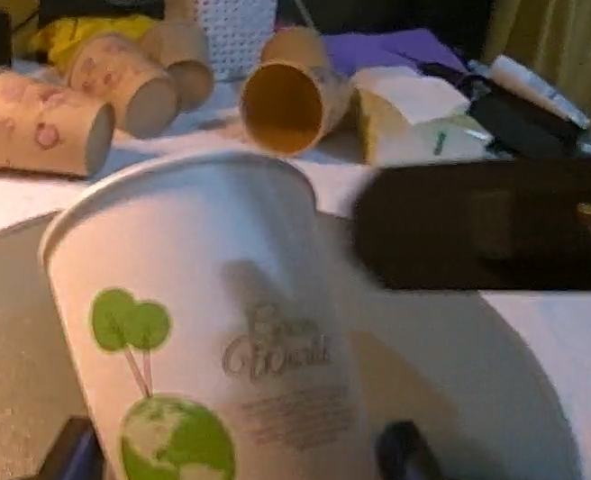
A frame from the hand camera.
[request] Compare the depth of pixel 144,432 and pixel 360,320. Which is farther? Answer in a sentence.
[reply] Checking pixel 144,432 against pixel 360,320, the farther from the camera turns out to be pixel 360,320.
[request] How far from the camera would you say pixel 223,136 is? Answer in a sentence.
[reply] By my estimate, pixel 223,136 is 43.1 centimetres from the camera.
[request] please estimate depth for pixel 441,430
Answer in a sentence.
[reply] The camera depth at pixel 441,430 is 20.0 centimetres.
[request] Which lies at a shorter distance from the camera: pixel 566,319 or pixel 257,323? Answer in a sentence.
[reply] Of the two, pixel 566,319 and pixel 257,323, the one nearest the camera is pixel 257,323.
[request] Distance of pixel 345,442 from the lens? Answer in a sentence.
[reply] The camera is separated from pixel 345,442 by 10.1 centimetres.
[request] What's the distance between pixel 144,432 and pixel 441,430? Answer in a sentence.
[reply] The distance separating pixel 144,432 and pixel 441,430 is roughly 14.0 centimetres.
